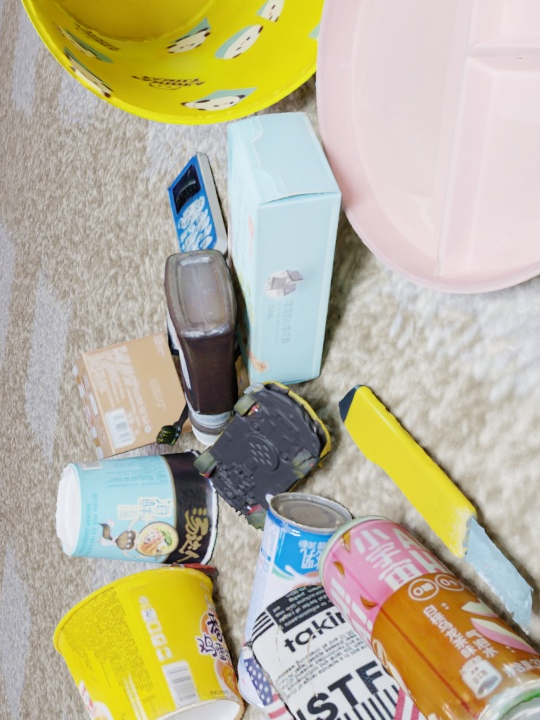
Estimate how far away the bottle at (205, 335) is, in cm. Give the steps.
Opposite edges: (197, 251), (211, 444)
True size: about 13.8 cm
Size in pixels = sqrt((211 - 197)^2 + (444 - 251)^2) = 194 px
Focal length: about 920 px
Depth = focal length * true size / size in pixels = 920 * 13.8 / 194 = 65.4 cm
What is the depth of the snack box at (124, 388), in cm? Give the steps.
Opposite edges: (114, 344), (143, 446)
True size: about 9.7 cm
Size in pixels = sqrt((143 - 114)^2 + (446 - 344)^2) = 106 px
Depth = focal length * true size / size in pixels = 920 * 9.7 / 106 = 84.2 cm
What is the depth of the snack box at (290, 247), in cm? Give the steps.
Opposite edges: (285, 113), (285, 384)
True size: about 17.2 cm
Size in pixels = 384 - 113 = 271 px
Depth = focal length * true size / size in pixels = 920 * 17.2 / 271 = 58.4 cm
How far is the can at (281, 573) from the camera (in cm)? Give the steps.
Opposite edges: (321, 495), (245, 700)
True size: about 14.1 cm
Size in pixels = sqrt((321 - 245)^2 + (700 - 495)^2) = 219 px
Depth = focal length * true size / size in pixels = 920 * 14.1 / 219 = 59.2 cm
